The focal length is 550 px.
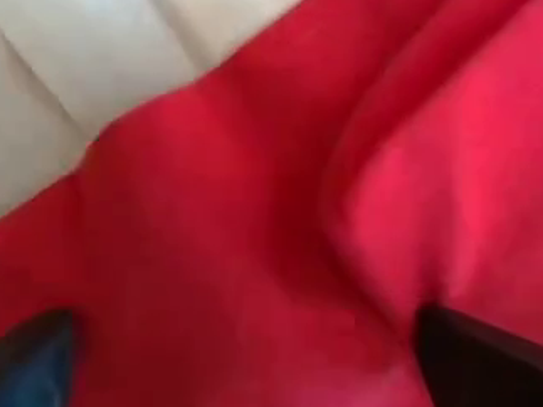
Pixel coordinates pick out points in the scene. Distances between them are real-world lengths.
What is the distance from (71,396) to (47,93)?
0.063 metres

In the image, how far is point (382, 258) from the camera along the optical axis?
112 mm

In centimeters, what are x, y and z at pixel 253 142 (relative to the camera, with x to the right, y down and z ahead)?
(-0.4, -1.2, 11.3)

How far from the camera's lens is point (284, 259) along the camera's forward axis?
0.112m

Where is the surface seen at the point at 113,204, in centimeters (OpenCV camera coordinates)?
(-3.2, 0.0, 10.6)

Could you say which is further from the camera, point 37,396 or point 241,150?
point 241,150

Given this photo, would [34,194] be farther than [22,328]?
Yes

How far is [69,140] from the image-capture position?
4.34 inches

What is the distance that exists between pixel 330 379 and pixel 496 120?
0.063m

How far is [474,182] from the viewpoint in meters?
0.118

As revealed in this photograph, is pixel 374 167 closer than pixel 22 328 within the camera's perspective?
No

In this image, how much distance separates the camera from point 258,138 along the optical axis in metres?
0.113

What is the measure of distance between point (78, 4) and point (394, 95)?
0.064 m

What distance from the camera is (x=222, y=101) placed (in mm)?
112

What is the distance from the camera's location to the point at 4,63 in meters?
0.104

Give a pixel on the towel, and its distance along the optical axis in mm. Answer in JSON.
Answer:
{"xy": [227, 185], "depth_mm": 110}

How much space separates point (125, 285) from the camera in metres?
0.108

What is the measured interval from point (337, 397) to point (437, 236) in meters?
0.039
